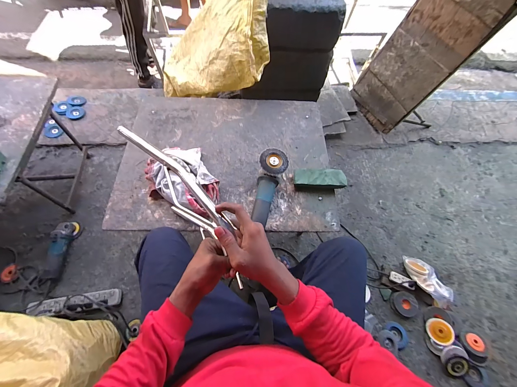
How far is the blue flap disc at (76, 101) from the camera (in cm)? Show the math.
Endpoints: (66, 101), (86, 101)
True size ~ 13.2 cm
Size in pixels = 86 - 66 = 20 px
Focal length ~ 220 px
Depth = focal length * true size / size in pixels = 220 * 13.2 / 20 = 145.2 cm
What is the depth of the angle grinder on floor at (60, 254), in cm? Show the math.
Endpoints: (71, 221), (44, 279)
True size ~ 28.9 cm
Size in pixels = sqrt((71 - 44)**2 + (279 - 221)**2) = 64 px
Depth = focal length * true size / size in pixels = 220 * 28.9 / 64 = 99.3 cm
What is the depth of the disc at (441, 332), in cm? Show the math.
Endpoints: (426, 331), (454, 331)
True size ~ 12.0 cm
Size in pixels = 454 - 426 = 28 px
Depth = focal length * true size / size in pixels = 220 * 12.0 / 28 = 94.3 cm
